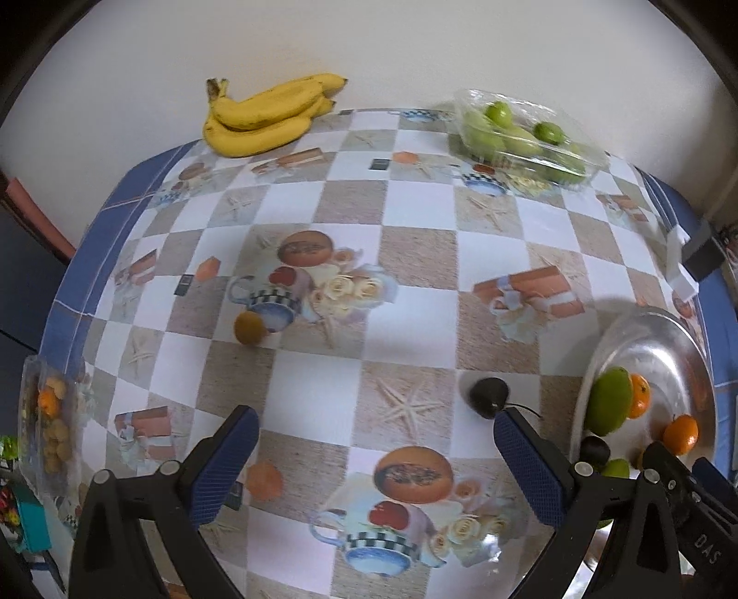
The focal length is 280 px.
Q: Tell me whether the small brown fruit at (249, 326) is closer to the camera than the spot at pixel (252, 283). Reply YES or NO.
A: YES
Q: Depth-wise, the dark stemmed plum at (489, 397) or the spot at pixel (553, 154): which comes first?
A: the dark stemmed plum at (489, 397)
Q: Need depth of the spot at pixel (341, 131) from the camera.
A: 31.9 cm
Q: Camera-to-spot at pixel (532, 536) range?
A: 13.6 cm
Q: From this vantage point, how far off is the spot at pixel (366, 174)?
A: 27.1 cm
Q: Where along the depth axis is the spot at pixel (226, 452), counting from the camera?
A: 7.8 cm
Q: Measure the straight-line distance from the spot at pixel (553, 154) to the dark stemmed plum at (489, 397).
A: 26.4 cm
